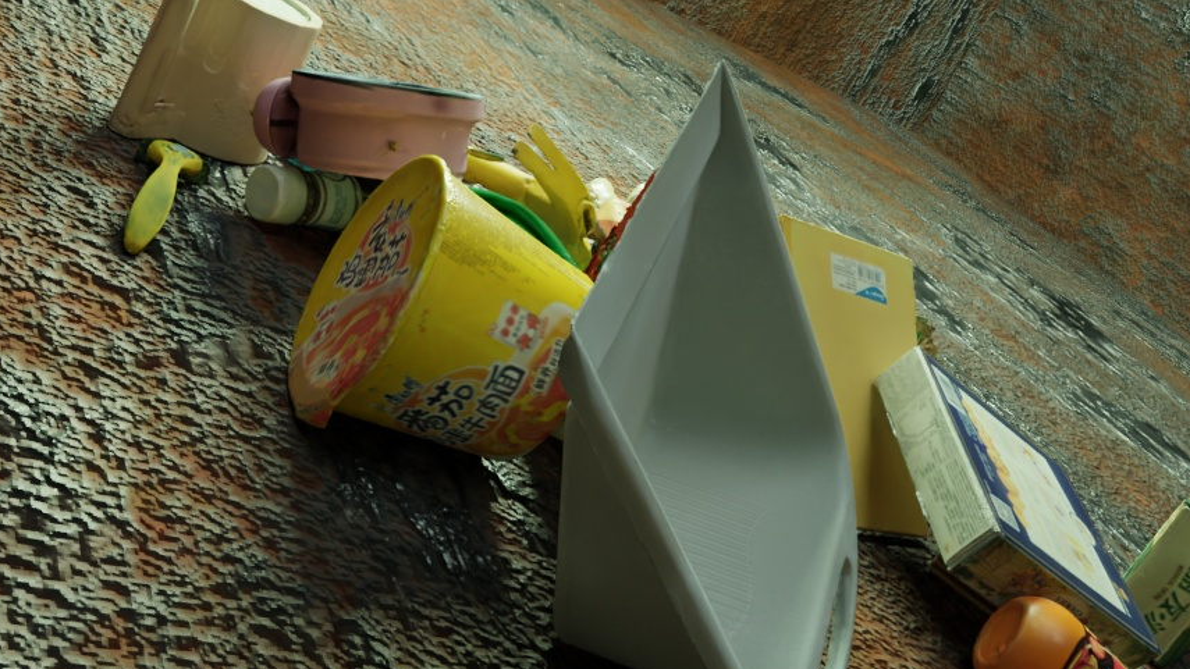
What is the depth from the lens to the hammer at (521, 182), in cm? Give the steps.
Opposite edges: (292, 92), (595, 206)
Real size parallel to the image plane ≈ 24.5 cm
Size in pixels = √((595 - 292)² + (206 - 92)²) = 324 px
Focal length ≈ 1280 px
Distance from the camera = focal length · real size / size in pixels = 1280 · 24.5 / 324 = 96.8 cm
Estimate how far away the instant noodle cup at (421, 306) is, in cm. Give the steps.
Opposite edges: (442, 159), (388, 428)
Real size parallel to the image plane ≈ 13.9 cm
Size in pixels = √((442 - 388)² + (428 - 159)²) = 274 px
Distance from the camera = focal length · real size / size in pixels = 1280 · 13.9 / 274 = 64.9 cm
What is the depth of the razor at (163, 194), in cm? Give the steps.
Opposite edges: (201, 158), (125, 250)
Real size parallel to the image plane ≈ 6.8 cm
Size in pixels = √((201 - 125)² + (250 - 158)²) = 119 px
Distance from the camera = focal length · real size / size in pixels = 1280 · 6.8 / 119 = 73.1 cm
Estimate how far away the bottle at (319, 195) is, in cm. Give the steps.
Opposite edges: (246, 181), (362, 204)
Real size parallel to the image plane ≈ 7.9 cm
Size in pixels = √((362 - 246)² + (204 - 181)²) = 118 px
Distance from the camera = focal length · real size / size in pixels = 1280 · 7.9 / 118 = 85.7 cm
